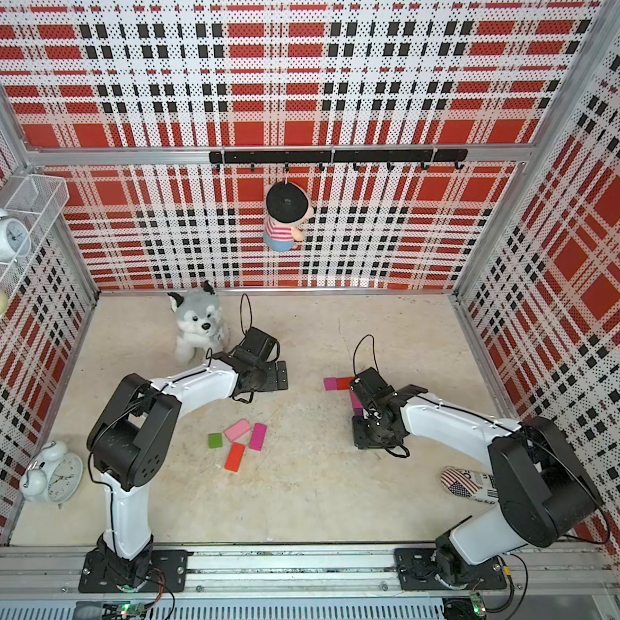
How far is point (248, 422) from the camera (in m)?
0.95
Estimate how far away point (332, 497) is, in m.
0.85
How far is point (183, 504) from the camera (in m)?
0.84
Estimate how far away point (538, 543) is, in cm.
45.5
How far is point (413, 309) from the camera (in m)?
1.20
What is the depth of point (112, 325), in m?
1.16
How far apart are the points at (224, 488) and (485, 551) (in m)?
0.50
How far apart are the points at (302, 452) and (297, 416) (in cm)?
9.3
